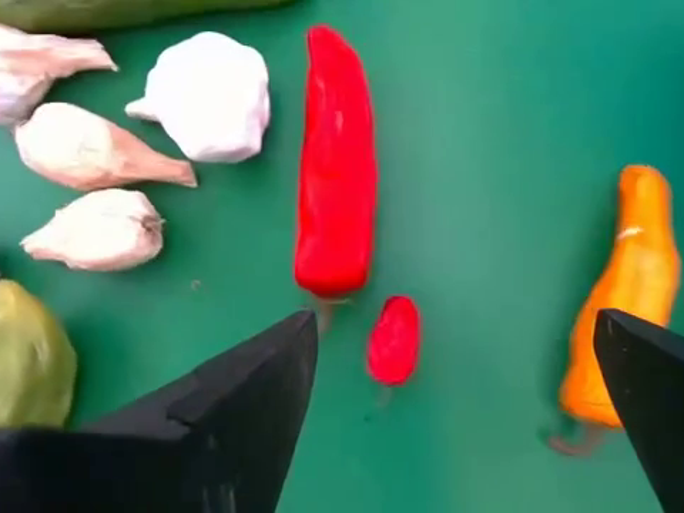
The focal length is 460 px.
claw tip to the carrot at (623, 291) distance: 12 centimetres
